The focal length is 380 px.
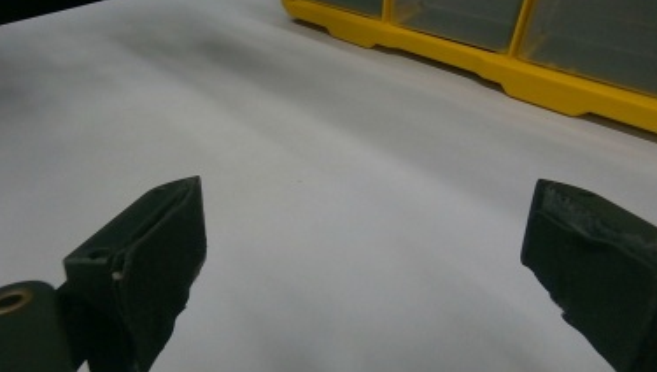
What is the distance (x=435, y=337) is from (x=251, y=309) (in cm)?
8.3

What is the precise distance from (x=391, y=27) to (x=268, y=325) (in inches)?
11.42

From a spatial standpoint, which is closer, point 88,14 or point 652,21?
point 652,21

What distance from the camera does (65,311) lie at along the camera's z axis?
0.064 meters

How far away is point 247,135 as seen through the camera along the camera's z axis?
275mm

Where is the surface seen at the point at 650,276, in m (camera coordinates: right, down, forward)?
(0.051, 0.014, 0.061)

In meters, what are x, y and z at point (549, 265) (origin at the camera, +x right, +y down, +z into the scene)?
(0.049, 0.018, 0.085)

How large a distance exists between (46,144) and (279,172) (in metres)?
0.181

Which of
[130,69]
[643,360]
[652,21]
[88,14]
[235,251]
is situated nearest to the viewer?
[643,360]

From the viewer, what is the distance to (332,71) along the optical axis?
34.4 cm

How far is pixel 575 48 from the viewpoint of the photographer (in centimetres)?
26.6

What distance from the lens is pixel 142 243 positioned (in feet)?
0.222

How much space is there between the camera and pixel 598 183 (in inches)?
9.05

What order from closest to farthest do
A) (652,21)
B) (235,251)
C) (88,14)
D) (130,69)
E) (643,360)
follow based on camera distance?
(643,360) < (235,251) < (652,21) < (130,69) < (88,14)

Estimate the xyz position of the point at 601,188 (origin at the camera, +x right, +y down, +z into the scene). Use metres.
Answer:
(0.163, 0.002, 0.227)

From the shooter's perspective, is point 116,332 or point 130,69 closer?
point 116,332

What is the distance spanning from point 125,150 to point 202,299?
14.5cm

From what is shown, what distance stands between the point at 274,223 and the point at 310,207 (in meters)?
0.023

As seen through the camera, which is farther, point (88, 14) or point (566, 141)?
point (88, 14)

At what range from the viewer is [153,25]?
0.441m

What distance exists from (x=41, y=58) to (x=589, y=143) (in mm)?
500

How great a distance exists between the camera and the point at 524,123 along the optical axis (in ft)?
0.902

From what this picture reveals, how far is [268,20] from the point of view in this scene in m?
0.439
